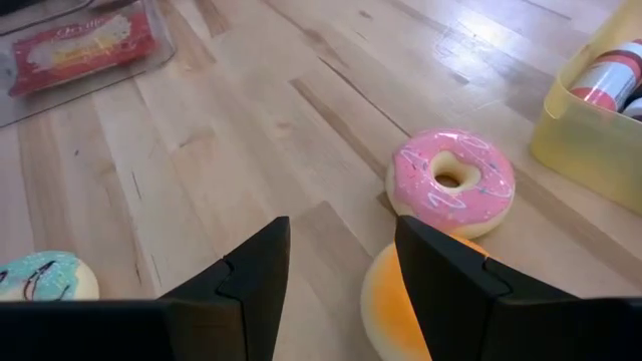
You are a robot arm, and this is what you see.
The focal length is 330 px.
the orange doughnut near <395, 295> lateral offset from the jaws = Right by 3.1 centimetres.
side shift to align with the pink doughnut near <450, 179> = Right by 8.4 centimetres.
the pink doughnut near <450, 179> approach depth from the gripper tips = 12.4 centimetres.
